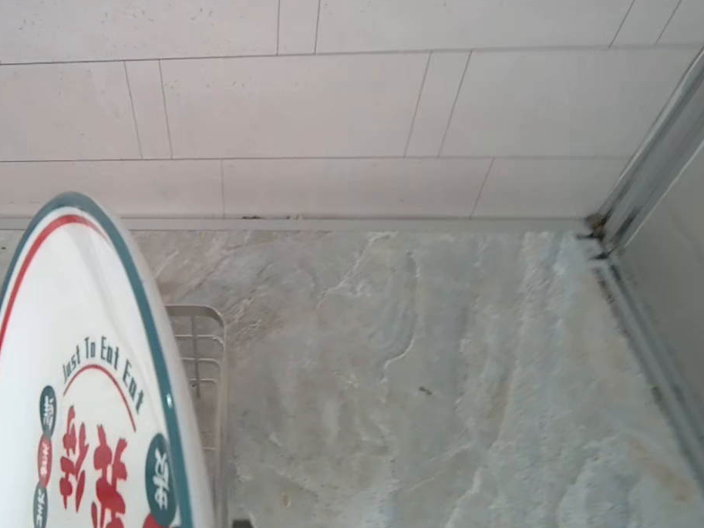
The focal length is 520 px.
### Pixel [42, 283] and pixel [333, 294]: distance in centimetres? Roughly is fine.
44 centimeters

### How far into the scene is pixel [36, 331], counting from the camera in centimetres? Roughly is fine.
17 centimeters

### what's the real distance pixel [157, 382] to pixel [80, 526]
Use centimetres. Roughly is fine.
9 centimeters

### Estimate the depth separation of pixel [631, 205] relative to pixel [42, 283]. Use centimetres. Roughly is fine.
53 centimeters

